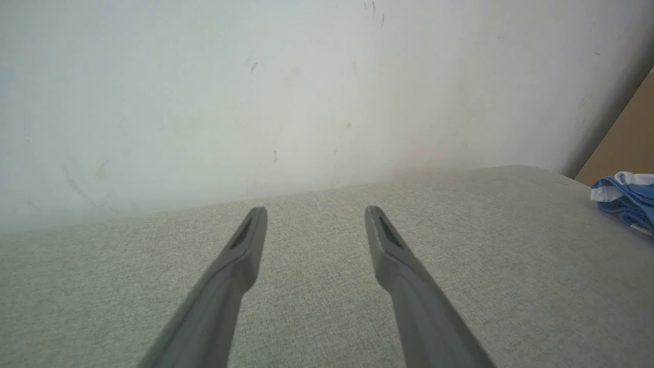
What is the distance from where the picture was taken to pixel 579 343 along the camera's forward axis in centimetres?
15.2

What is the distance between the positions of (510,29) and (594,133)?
2.431 ft

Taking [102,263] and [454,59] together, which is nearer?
[102,263]

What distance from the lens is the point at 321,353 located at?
5.38 inches

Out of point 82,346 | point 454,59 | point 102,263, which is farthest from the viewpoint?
point 454,59

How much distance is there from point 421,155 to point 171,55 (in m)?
0.462

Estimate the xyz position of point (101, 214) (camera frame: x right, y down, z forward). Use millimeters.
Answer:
(-310, 53, 335)

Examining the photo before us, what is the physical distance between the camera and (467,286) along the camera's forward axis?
0.186m

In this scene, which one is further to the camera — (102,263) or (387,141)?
(387,141)

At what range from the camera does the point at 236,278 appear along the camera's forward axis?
0.236 feet

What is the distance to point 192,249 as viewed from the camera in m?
0.205

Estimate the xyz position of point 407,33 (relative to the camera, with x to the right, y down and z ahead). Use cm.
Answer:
(12.2, -21.5, 37.4)

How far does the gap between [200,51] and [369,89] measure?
0.798 ft

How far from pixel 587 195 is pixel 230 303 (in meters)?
0.536

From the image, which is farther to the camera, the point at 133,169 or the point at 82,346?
the point at 133,169

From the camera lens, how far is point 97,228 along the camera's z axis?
0.223 meters

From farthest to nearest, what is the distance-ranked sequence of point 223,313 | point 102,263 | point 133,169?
1. point 133,169
2. point 102,263
3. point 223,313

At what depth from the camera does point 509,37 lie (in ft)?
1.504

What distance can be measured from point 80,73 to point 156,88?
0.071 meters

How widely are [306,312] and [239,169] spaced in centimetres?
27.1

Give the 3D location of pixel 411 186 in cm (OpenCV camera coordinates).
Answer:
(11.5, 1.3, 34.0)

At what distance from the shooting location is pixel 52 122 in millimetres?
263

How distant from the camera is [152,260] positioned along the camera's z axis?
0.190 metres
